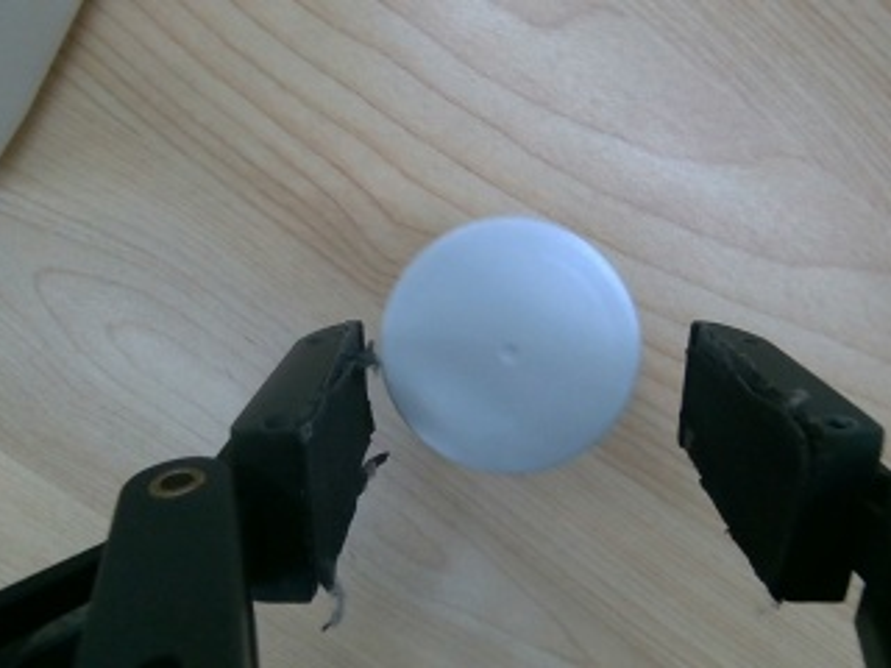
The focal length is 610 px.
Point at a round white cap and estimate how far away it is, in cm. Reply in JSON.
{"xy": [510, 327], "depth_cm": 9.0}
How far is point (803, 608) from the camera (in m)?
0.158
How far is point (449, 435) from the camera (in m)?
0.097
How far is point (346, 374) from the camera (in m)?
0.086
